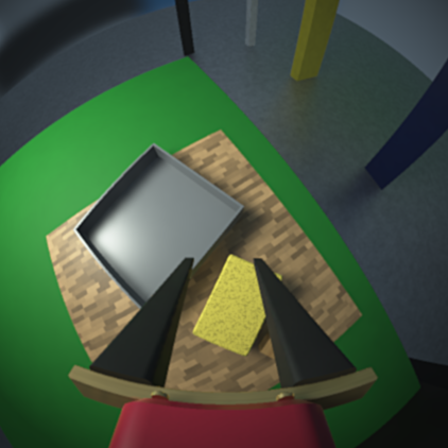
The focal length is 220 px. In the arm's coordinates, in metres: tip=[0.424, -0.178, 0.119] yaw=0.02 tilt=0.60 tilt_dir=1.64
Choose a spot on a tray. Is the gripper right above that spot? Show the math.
Tray: at (155, 223)
Where the gripper would land if it went straight down: (226, 272)
Offset right in the picture ≈ -0.110 m
Offset up in the picture ≈ 0.072 m
Picture right, in the arm's axes = (cos(yaw), sin(yaw)) = (cos(0.02), sin(0.02)) = (1.000, 0.020)
Picture up, in the arm's axes = (-sin(yaw), cos(yaw)) = (-0.020, 1.000)
Move = offset right × picture right + offset up × picture up = -0.110 × (1.000, 0.020) + 0.072 × (-0.020, 1.000) = (-0.111, 0.070) m
Goal = tip + move = (0.424, -0.178) + (-0.111, 0.070) = (0.313, -0.108) m
Distance to move = √((-0.111)² + 0.070²) = 0.131 m
Lined up (within 0.02 m)? 0.131 ≥ 0.02, so no
